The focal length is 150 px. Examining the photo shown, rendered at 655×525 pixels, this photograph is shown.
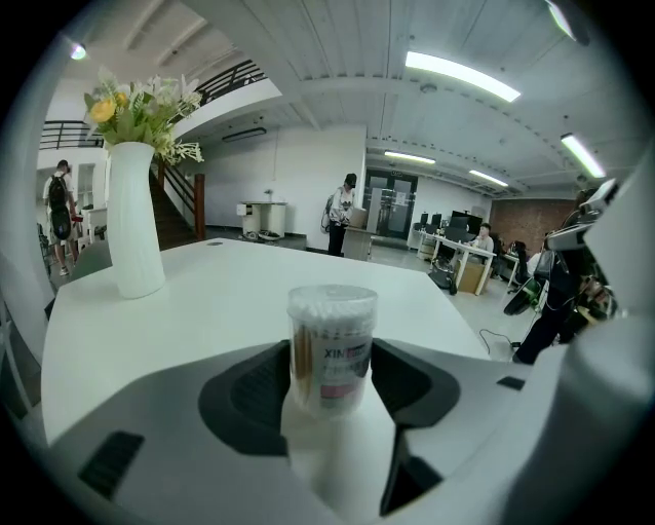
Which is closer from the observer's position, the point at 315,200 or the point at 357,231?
the point at 357,231

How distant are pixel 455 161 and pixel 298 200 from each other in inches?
160.97

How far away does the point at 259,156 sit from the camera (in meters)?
3.139

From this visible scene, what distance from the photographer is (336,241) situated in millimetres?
2670

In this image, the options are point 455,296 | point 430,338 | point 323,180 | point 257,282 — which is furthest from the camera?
point 323,180

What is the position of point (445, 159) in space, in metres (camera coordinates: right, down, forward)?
(2.946, -2.610, 2.963)

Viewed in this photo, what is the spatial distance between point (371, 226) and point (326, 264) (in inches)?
75.62

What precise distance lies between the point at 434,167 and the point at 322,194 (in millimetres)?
3419

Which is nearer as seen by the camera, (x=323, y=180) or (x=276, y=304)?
(x=276, y=304)

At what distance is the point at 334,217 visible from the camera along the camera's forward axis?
2507mm

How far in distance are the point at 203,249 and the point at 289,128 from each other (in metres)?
3.842

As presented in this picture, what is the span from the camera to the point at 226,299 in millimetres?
209

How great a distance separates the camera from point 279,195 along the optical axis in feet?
10.879

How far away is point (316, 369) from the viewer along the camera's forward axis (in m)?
0.075

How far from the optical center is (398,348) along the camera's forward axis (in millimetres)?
75

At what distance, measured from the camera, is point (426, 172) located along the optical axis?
3.863 meters

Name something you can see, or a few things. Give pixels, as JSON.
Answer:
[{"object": "cotton swab container", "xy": [331, 345]}, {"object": "tall white vase", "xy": [133, 221]}]

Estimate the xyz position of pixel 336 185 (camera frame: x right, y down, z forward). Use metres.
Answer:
(0.178, -1.591, 3.025)
